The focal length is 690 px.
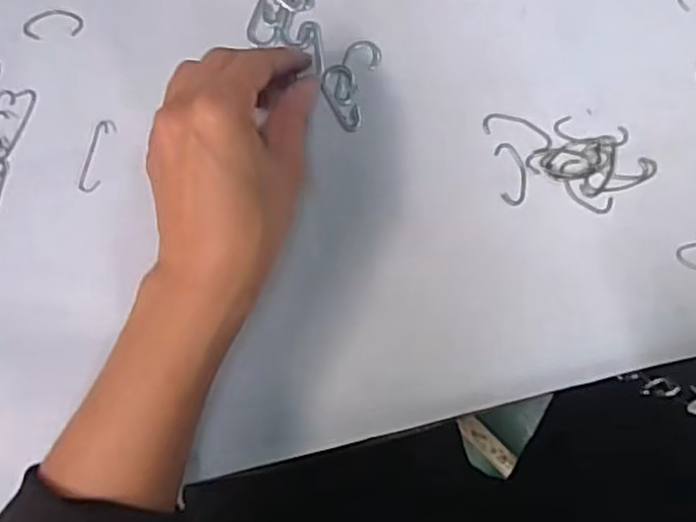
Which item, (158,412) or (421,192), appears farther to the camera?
(421,192)

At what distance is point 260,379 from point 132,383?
0.259 feet

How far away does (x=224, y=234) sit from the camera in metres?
0.289

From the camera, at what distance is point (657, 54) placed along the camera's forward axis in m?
0.344

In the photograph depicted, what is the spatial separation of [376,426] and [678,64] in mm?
242

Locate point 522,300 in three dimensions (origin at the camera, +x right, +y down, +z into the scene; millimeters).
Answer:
(89, 18, 350)

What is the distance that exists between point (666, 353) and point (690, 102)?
12.8cm

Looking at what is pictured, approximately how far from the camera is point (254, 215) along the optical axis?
0.290 m

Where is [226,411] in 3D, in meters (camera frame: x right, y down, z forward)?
(-0.059, 0.072, 0.354)

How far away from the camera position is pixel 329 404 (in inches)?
13.84

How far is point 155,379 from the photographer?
0.933 ft

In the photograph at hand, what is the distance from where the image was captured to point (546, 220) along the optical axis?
0.348 m

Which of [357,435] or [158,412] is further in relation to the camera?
[357,435]

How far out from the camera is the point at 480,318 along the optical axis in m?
0.353

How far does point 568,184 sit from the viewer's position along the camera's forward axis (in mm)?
346

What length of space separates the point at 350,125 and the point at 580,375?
17.1 cm

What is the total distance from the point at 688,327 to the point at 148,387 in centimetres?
24.9

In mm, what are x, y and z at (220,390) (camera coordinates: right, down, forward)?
(-63, 63, 357)

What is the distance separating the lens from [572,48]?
13.77 inches

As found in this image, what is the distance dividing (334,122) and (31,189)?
16.9 centimetres
